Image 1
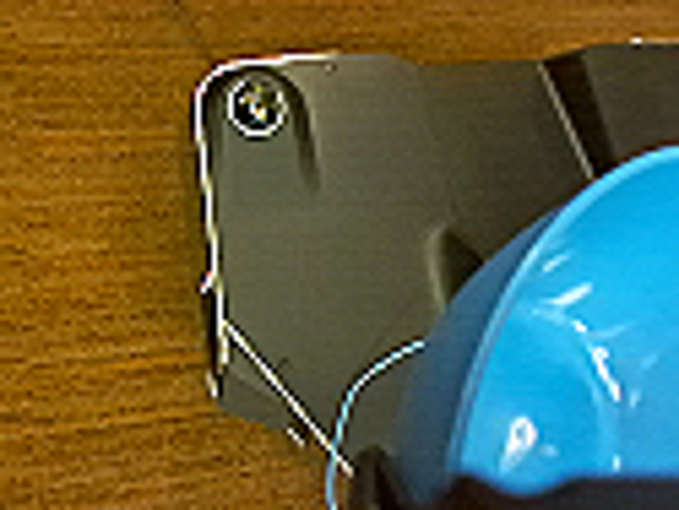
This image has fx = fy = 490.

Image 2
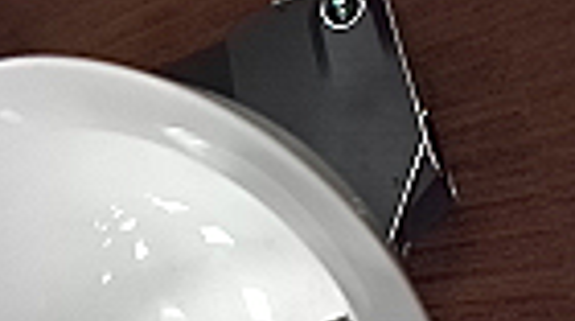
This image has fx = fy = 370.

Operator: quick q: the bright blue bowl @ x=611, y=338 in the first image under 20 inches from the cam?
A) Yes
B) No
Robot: A)
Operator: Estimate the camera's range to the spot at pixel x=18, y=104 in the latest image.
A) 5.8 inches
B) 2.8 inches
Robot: A)
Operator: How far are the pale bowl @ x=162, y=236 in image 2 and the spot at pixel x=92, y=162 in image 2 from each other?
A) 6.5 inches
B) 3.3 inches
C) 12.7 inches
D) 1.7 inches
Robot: D)
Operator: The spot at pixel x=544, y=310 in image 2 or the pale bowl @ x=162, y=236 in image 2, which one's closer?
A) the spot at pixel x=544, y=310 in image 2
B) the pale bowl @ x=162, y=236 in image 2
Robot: B)
